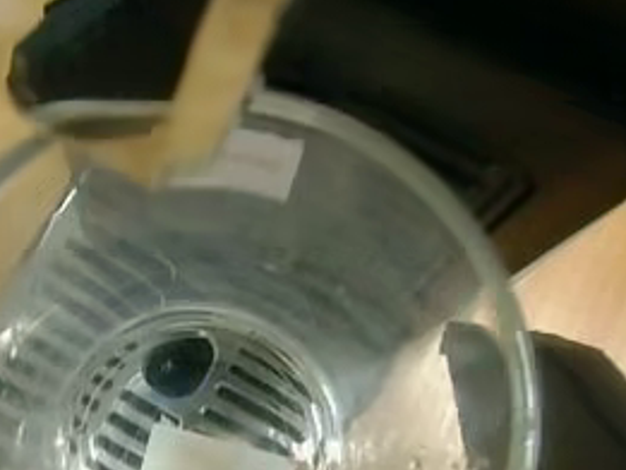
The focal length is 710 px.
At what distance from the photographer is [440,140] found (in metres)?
0.09

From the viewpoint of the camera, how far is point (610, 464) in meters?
0.08

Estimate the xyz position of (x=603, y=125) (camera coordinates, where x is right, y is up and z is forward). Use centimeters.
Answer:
(2.7, 0.9, 7.9)

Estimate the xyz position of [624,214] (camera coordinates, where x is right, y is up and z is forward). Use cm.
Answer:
(8.4, 0.3, 22.2)

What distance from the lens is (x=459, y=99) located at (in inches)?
3.18

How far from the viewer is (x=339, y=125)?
8.7cm

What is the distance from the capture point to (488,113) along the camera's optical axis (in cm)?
8.2

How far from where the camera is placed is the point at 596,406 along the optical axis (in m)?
0.09

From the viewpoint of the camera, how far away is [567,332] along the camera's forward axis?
206mm

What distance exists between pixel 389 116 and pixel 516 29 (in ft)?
0.06

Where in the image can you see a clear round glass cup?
[205,372]

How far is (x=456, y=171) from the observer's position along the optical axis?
0.298ft
